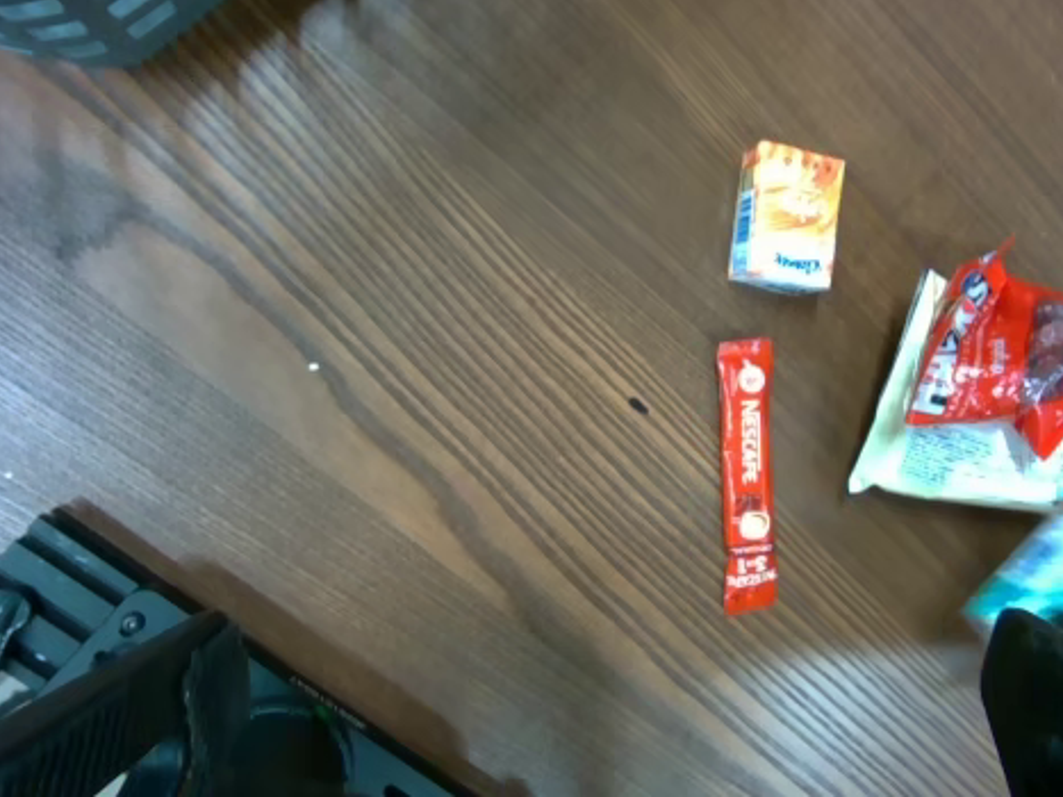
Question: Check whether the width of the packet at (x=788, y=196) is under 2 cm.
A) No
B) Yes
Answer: A) No

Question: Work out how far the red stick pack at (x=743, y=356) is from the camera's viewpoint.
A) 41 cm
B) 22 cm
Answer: A) 41 cm

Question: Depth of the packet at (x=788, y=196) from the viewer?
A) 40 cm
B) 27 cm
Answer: A) 40 cm

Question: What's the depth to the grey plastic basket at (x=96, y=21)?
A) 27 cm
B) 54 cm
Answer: A) 27 cm

